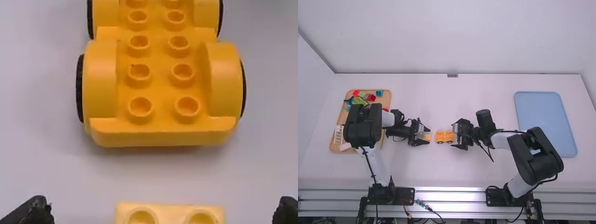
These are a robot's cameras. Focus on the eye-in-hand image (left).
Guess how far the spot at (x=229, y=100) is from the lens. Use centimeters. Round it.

~12cm

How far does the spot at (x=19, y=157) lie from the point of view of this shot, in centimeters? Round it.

~13cm

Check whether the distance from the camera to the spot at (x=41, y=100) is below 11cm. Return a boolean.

false

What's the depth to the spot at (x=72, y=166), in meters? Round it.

~0.13m

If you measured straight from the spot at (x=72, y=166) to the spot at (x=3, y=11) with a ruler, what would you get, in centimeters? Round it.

~10cm

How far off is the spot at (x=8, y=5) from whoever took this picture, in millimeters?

~184mm

